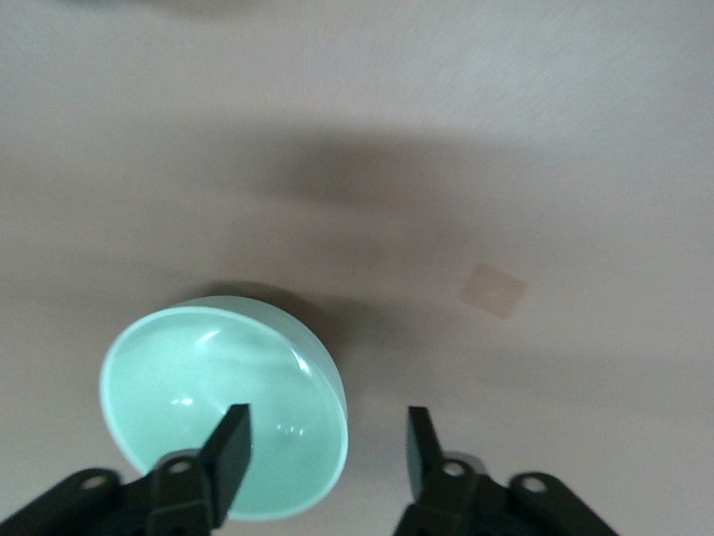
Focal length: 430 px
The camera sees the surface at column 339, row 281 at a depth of 24 centimetres.
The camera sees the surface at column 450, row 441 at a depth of 27 centimetres.
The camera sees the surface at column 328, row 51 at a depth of 20 centimetres.
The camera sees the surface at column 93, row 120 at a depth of 23 centimetres.
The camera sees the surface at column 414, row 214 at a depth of 22 centimetres.
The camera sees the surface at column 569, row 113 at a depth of 20 centimetres.
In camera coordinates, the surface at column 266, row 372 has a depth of 25 centimetres.
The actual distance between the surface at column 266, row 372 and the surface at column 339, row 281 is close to 7 centimetres.
